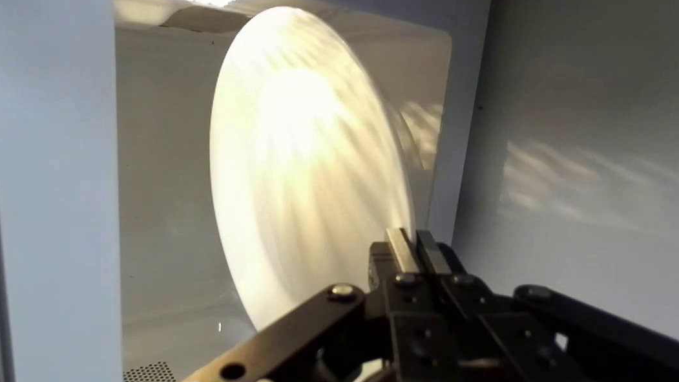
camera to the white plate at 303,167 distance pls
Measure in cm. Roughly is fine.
It's 23 cm away.

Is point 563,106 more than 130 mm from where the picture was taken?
yes

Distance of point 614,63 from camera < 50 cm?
yes

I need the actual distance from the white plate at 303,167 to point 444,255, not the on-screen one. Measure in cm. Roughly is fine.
Just about 10 cm.

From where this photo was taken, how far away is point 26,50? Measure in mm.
It's about 133 mm away.

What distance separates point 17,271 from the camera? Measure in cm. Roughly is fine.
14 cm or so.

